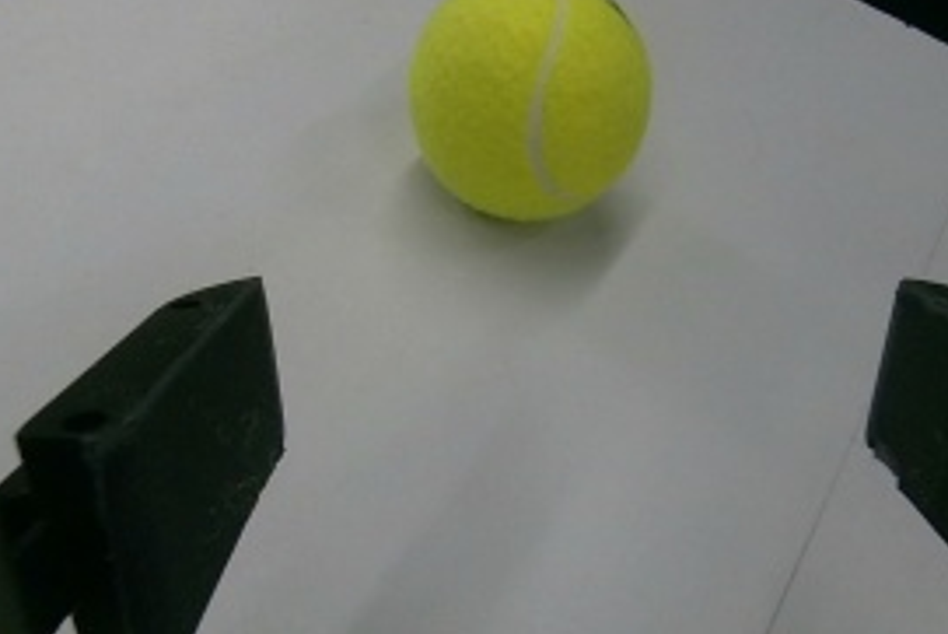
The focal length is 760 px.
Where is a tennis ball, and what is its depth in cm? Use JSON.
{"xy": [529, 71], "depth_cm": 18.1}
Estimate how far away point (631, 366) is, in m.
0.207
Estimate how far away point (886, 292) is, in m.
0.246
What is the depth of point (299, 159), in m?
0.226
